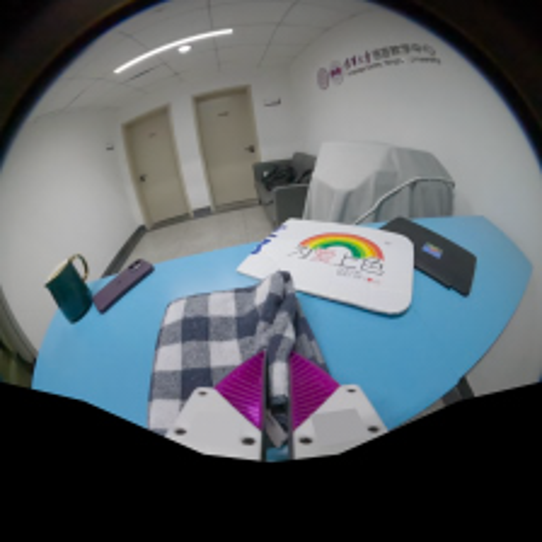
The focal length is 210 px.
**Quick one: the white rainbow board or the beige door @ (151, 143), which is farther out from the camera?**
the beige door

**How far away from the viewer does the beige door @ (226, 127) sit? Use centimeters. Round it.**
282 cm

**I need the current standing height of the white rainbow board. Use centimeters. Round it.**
2 cm

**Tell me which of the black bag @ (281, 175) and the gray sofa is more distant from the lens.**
the black bag

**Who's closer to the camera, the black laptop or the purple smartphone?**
the black laptop

